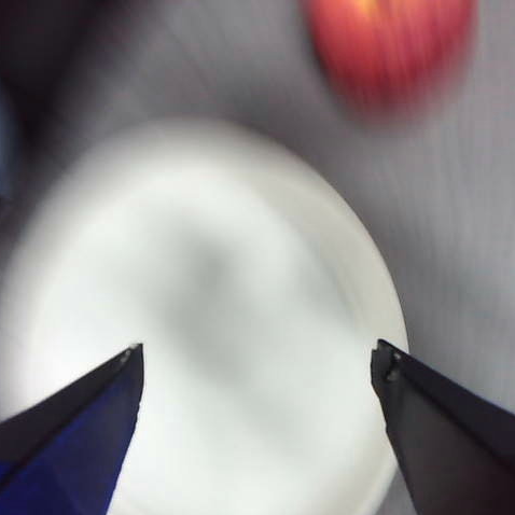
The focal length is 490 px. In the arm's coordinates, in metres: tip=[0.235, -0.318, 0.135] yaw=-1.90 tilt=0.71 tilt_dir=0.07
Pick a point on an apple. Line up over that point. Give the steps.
Apple: at (391, 42)
Spot straight below the gripper: (346, 389)
Error right in the image ≈ 0.038 m
Error up in the image ≈ 0.133 m
Image right, in the arm's axes = (cos(yaw), sin(yaw)) = (cos(-1.90), sin(-1.90)) = (-0.323, -0.946)
Image up, in the arm's axes = (-sin(yaw), cos(yaw)) = (0.946, -0.323)
Move = error right · image right + error up · image up = 0.038 · (-0.323, -0.946) + 0.133 · (0.946, -0.323) = (0.114, -0.079) m
New position = tip + move = (0.235, -0.318) + (0.114, -0.079) = (0.349, -0.397) m
Distance to move = √(0.114² + (-0.079)²) = 0.139 m
Lined up before moving (within 0.02 m)? 0.139 ≥ 0.02, so no
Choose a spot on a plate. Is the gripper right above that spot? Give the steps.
Plate: at (197, 324)
Spot straight below the gripper: (346, 389)
Error right in the image ≈ -0.078 m
Error up in the image ≈ 0.035 m
Image right, in the arm's axes = (cos(yaw), sin(yaw)) = (cos(-1.90), sin(-1.90)) = (-0.323, -0.946)
Image up, in the arm's axes = (-sin(yaw), cos(yaw)) = (0.946, -0.323)
Move = error right · image right + error up · image up = -0.078 · (-0.323, -0.946) + 0.035 · (0.946, -0.323) = (0.058, 0.062) m
New position = tip + move = (0.235, -0.318) + (0.058, 0.062) = (0.293, -0.256) m
Distance to move = √(0.058² + 0.062²) = 0.085 m
Lined up (within 0.02 m)? 0.085 ≥ 0.02, so no
